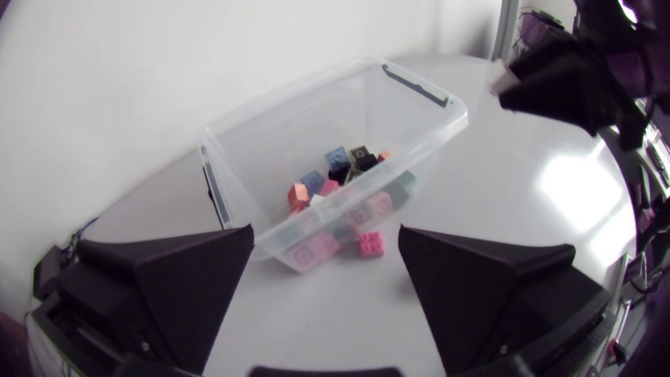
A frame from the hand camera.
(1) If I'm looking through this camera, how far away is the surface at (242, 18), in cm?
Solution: roughly 40.3 cm
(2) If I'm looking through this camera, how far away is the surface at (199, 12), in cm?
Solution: roughly 34.2 cm
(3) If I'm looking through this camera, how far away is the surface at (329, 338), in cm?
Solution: roughly 24.9 cm
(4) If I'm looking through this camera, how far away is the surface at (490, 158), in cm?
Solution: roughly 39.7 cm
